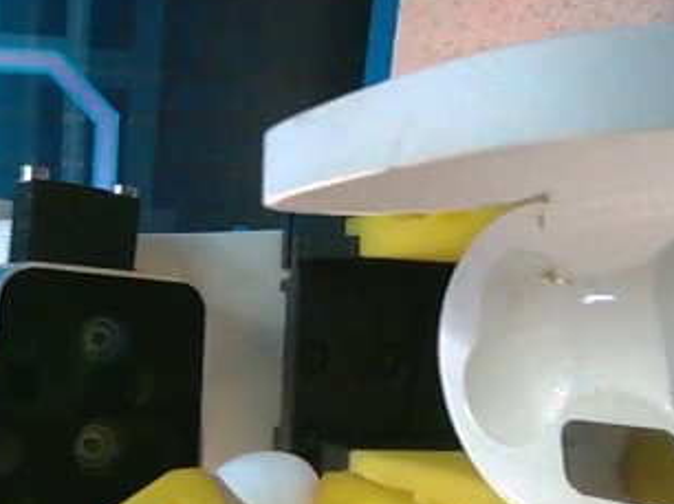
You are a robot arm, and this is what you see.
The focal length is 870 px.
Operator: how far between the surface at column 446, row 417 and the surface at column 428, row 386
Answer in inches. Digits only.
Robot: 0.3
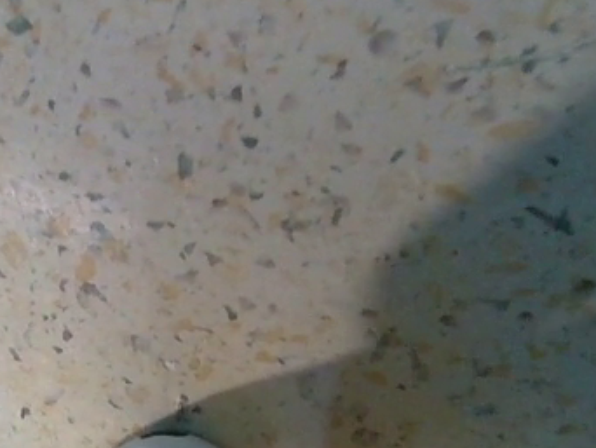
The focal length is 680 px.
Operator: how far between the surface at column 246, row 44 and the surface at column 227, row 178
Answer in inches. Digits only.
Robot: 0.6
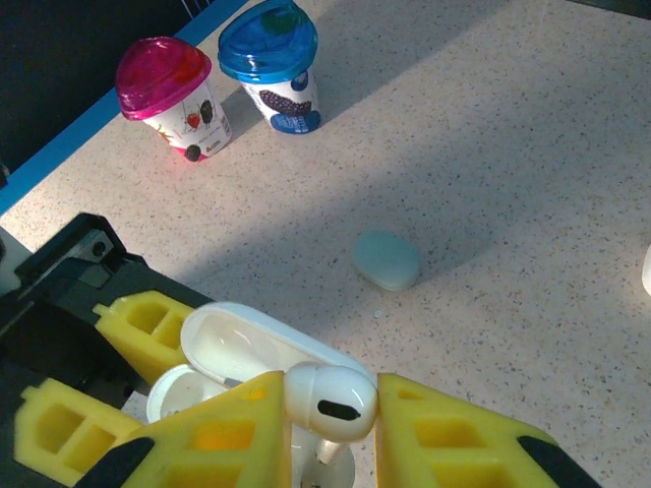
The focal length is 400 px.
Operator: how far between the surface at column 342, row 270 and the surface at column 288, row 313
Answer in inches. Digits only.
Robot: 2.4
